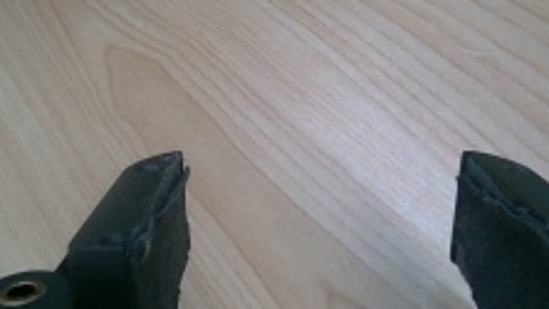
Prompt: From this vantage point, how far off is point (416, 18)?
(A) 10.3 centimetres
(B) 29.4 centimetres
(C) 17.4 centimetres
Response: C

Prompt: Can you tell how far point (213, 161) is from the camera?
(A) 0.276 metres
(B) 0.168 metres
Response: B

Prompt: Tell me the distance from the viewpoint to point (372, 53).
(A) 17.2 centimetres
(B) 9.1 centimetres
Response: A

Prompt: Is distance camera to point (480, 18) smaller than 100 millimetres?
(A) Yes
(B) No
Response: B

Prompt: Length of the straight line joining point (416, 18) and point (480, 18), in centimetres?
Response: 2.0 centimetres.

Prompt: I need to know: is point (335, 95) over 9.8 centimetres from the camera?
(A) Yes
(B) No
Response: A

